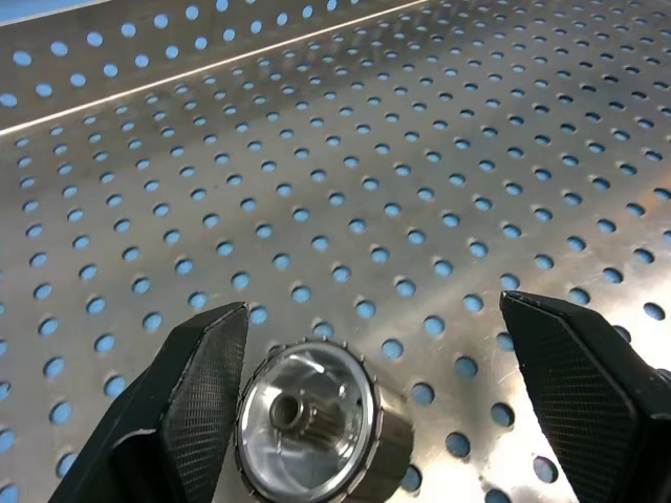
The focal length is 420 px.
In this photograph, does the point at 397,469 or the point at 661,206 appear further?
the point at 661,206

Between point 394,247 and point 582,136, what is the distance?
11.4 centimetres

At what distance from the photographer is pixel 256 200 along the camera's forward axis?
0.572ft

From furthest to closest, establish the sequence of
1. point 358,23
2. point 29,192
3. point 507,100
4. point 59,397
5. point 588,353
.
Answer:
point 358,23, point 507,100, point 29,192, point 59,397, point 588,353

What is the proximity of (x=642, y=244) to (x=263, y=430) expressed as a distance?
0.154m

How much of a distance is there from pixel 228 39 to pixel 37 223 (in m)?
0.144

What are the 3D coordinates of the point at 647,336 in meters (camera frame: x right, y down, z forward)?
(0.104, 0.028, 0.134)

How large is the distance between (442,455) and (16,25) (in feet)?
0.832

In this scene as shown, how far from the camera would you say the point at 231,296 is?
148 millimetres

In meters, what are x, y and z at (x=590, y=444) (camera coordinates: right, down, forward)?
(0.043, 0.032, 0.068)

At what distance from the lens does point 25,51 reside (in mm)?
200

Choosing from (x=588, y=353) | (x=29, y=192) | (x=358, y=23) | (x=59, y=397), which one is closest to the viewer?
(x=588, y=353)

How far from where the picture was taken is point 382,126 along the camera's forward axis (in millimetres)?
201

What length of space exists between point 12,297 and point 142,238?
48 mm

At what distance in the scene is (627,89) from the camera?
8.41 inches

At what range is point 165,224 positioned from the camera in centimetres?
16.7

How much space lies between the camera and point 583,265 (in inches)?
5.96

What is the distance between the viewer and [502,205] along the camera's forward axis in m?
0.169

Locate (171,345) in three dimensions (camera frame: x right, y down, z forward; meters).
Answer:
(-0.031, 0.017, 0.077)

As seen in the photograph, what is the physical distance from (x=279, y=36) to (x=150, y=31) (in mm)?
72

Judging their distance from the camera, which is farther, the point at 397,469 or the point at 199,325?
the point at 397,469

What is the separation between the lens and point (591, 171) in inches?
7.07

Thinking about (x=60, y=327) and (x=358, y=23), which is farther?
(x=358, y=23)
